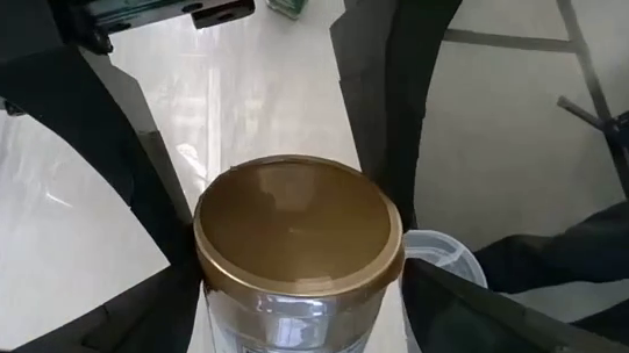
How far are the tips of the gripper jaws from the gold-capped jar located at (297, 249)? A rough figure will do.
1 cm
